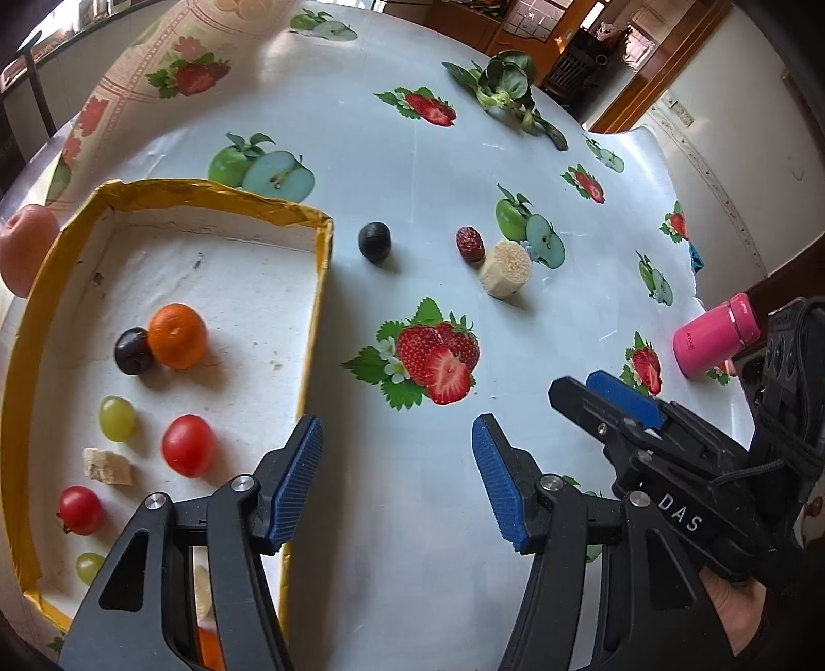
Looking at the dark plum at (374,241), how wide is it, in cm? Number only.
2.3
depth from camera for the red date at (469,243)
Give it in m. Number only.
0.235
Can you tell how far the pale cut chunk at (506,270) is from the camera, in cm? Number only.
22.4
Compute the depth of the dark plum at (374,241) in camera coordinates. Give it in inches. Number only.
8.2
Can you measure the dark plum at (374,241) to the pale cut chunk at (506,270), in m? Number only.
0.099
